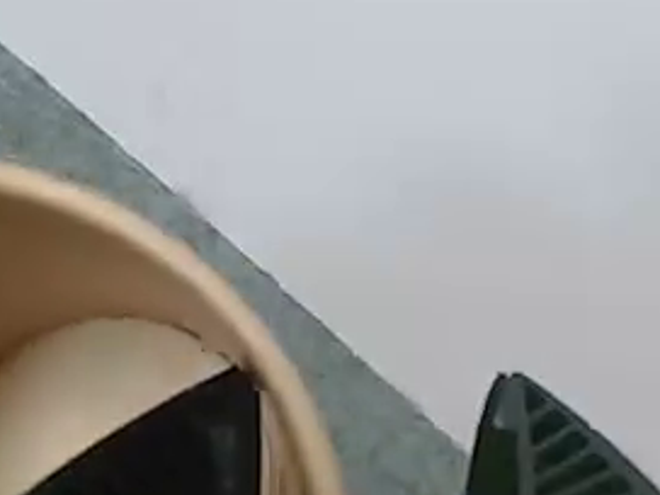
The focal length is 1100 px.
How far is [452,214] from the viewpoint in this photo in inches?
14.00

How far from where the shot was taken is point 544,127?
1.090 feet

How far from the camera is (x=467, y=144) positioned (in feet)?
1.128

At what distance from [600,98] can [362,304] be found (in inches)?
4.24

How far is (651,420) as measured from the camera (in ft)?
1.199

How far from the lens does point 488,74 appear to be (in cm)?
32.9

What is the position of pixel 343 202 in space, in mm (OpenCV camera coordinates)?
(4, -15, 363)

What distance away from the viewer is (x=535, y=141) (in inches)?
13.21

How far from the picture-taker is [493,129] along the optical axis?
13.34 inches

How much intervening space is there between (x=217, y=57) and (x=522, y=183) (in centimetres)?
10.5

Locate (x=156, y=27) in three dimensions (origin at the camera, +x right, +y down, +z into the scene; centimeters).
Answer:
(-5.6, -7.1, 35.4)

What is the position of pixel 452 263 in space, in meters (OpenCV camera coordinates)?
(0.040, 0.005, 0.362)

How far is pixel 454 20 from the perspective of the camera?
1.066 feet

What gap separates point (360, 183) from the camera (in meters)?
0.359
